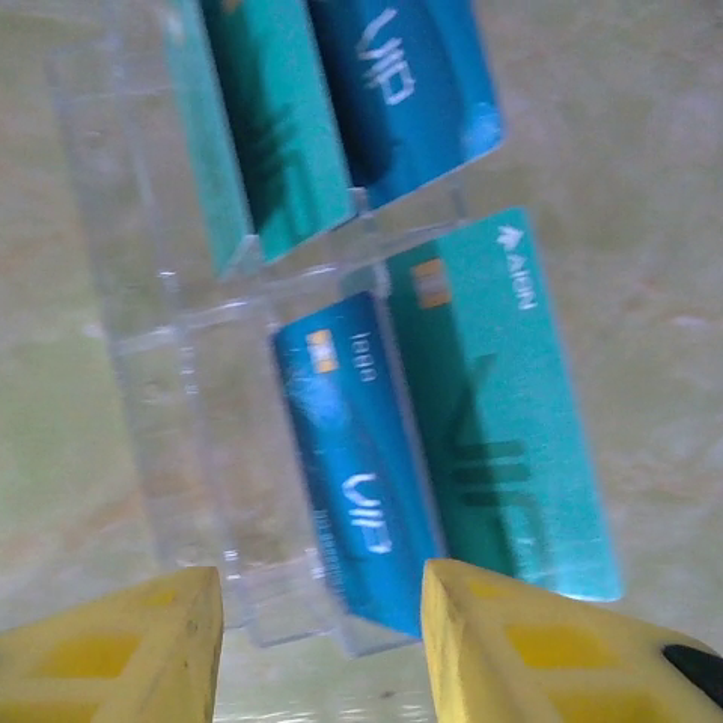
Operator: If a crop box centered on the blue credit card at pixel (375,526) were slid until it was centered on the teal card at pixel (493,399), would it slide right or left?
Robot: right
Operator: If the photo were rotated 180 degrees, would the teal card at pixel (493,399) be to the right or left of the blue credit card at pixel (375,526)?
Robot: left
Operator: Scanning upward from the bottom edge of the image, which of the teal card at pixel (493,399) or the blue credit card at pixel (375,526) do you hit first?
Robot: the blue credit card
